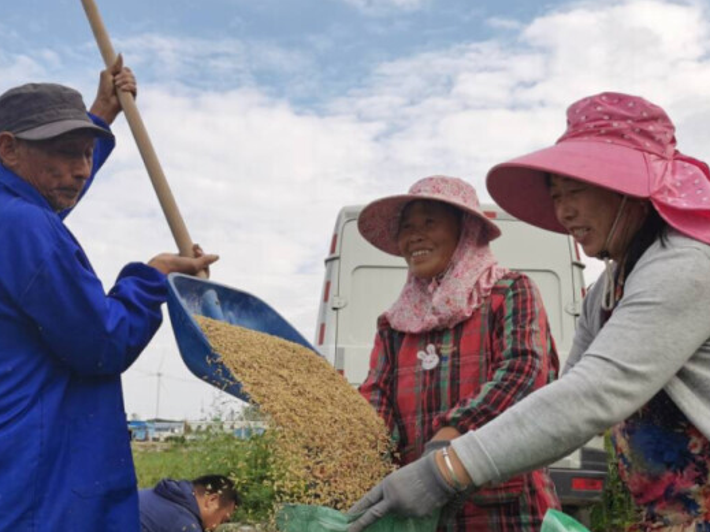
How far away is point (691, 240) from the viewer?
160cm

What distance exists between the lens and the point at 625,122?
1.78m

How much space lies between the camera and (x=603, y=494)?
18.1ft

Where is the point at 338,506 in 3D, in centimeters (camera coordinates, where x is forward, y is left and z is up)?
(195, 4, -51)

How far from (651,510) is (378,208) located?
1.08m

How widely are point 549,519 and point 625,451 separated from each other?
0.40 meters

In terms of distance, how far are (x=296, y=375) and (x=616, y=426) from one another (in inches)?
29.4

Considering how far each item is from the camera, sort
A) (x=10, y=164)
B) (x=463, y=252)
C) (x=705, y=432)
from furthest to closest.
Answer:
(x=463, y=252), (x=10, y=164), (x=705, y=432)

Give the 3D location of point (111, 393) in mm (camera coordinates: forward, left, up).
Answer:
(1846, 495, -259)

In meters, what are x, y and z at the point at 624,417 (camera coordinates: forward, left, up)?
(1.58, -0.46, -0.26)

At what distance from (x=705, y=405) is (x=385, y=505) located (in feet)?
1.96

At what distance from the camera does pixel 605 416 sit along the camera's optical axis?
156 centimetres

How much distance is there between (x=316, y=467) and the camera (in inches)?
76.0

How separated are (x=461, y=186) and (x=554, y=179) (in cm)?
49

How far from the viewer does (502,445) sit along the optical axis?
5.26ft

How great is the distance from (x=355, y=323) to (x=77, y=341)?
160 inches

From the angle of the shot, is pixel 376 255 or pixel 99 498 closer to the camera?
pixel 99 498

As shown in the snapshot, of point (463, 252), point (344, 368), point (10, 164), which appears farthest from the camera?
point (344, 368)

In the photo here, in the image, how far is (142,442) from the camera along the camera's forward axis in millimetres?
19724

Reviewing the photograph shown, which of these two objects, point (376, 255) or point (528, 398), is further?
point (376, 255)

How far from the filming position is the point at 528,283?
2.31m

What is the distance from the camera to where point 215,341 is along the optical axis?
2.14 meters
